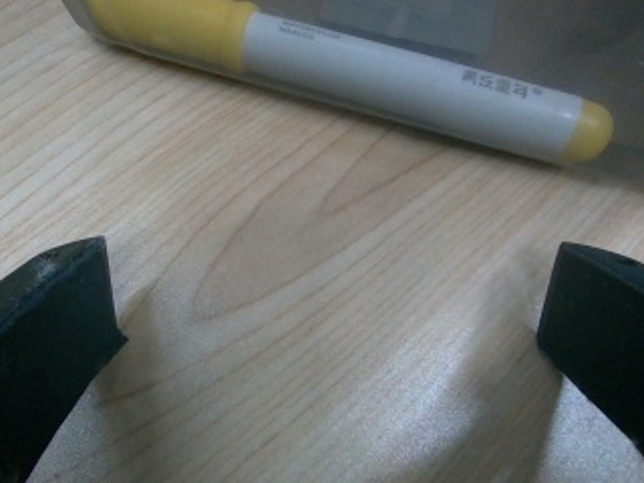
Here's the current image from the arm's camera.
Prompt: what is distance of the yellow-capped marker at x=361, y=71 to the camera
Response: 109 millimeters

Prompt: Checking: how far is the spot at pixel x=502, y=320 from my camera right now?
Response: 105 millimeters

Prompt: what depth is the spot at pixel x=121, y=238 at
Response: 104 millimeters

Prompt: whats closer to the camera the spot at pixel x=254, y=182 or the spot at pixel x=486, y=49
Response: the spot at pixel x=254, y=182

Prompt: Guess how far the spot at pixel x=576, y=220 is from the lens.
Response: 119 millimeters

Prompt: What's the z-distance of the spot at pixel x=202, y=101 from the camera?
Response: 124 millimeters

